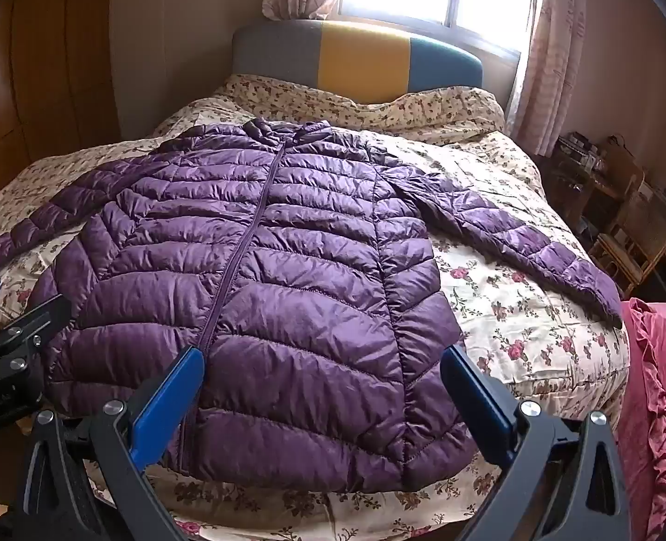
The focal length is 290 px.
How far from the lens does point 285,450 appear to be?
6.14 inches

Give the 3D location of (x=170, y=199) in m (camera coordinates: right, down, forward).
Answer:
(-0.212, -0.094, 0.324)

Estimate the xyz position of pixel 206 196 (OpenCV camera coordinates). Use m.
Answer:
(-0.164, -0.097, 0.339)

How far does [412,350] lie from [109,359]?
238 mm

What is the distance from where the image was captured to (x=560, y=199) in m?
1.256

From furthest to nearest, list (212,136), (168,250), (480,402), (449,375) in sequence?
(212,136), (168,250), (449,375), (480,402)

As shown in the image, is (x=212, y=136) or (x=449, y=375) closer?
(x=449, y=375)

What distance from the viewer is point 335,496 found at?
17.4cm

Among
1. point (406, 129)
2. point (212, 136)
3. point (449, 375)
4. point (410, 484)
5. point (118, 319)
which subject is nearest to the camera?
point (449, 375)

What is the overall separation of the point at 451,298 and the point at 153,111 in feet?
5.984

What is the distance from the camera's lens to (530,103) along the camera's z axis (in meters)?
1.007

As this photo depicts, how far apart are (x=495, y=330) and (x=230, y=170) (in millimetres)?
407

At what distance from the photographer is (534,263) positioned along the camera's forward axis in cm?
32.9

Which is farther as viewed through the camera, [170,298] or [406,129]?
[406,129]

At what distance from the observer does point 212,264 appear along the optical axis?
24.5 cm

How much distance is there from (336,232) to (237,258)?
0.114 meters

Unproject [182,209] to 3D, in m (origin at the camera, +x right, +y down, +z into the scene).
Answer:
(-0.179, -0.073, 0.303)

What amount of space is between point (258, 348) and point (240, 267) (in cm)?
9.0

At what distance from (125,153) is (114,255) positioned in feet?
1.238

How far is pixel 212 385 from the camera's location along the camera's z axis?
0.170 metres

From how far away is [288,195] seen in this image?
36.1 cm

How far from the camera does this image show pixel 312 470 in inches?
5.98
